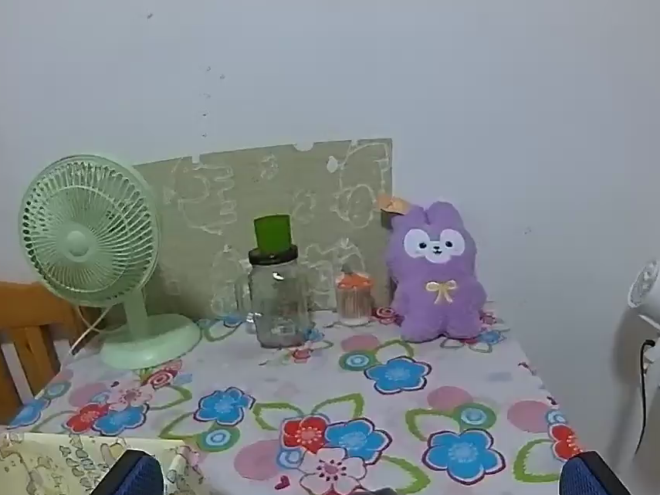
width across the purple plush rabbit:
12.1 cm.
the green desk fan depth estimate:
52.7 cm.
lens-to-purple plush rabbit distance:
68.8 cm.
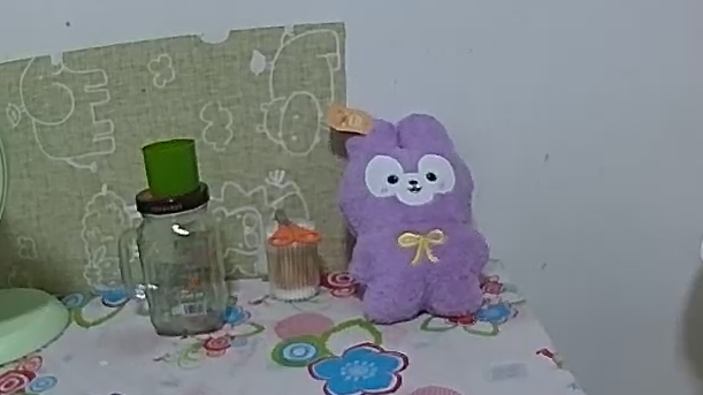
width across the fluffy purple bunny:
12.2 cm.
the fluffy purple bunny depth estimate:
67.4 cm.
